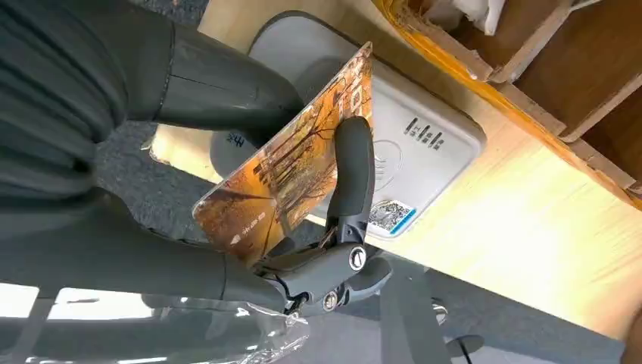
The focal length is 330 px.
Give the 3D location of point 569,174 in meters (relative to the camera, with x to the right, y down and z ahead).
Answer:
(0.165, -0.007, 0.215)

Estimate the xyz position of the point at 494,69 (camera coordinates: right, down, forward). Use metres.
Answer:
(0.045, -0.030, 0.085)

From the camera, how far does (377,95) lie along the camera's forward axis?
13.7 centimetres

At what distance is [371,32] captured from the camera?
14.5cm

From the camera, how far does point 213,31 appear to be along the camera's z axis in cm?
14.2

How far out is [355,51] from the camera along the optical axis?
5.22 inches

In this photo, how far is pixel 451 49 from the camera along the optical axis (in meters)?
0.083

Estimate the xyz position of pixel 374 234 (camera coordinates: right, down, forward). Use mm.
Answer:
(30, 29, 188)

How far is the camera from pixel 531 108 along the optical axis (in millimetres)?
84

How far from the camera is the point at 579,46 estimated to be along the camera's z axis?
9.6 centimetres

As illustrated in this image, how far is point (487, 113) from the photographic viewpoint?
0.579ft

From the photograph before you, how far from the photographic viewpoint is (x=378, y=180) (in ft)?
0.535
